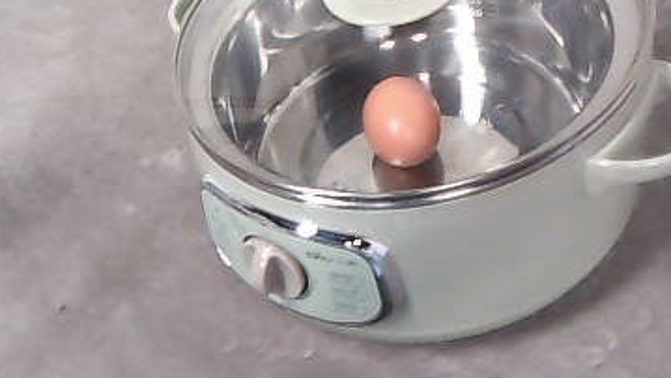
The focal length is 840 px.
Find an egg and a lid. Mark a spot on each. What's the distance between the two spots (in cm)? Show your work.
Egg: pixel (399, 115), depth: about 46.4 cm
Lid: pixel (528, 51), depth: about 48.6 cm
Offset in the image plane: about 8.8 cm
Depth offset = 48.6 - 46.4 = 2.2 cm
Total distance = sqrt(offset in the image plane^2 + depth offset^2) = sqrt(8.8^2 + 2.2^2) = 9.1 cm
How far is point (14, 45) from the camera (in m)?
0.756
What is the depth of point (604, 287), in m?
0.469
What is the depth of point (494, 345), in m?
0.466
